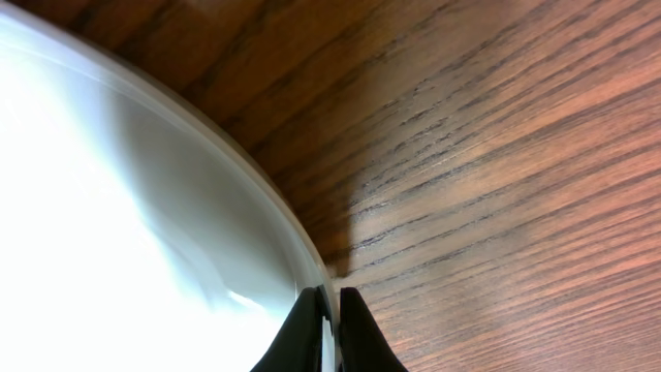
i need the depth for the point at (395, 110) 0.072 m
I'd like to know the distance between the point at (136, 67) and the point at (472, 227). 0.089 m
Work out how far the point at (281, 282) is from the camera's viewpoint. 0.103 m
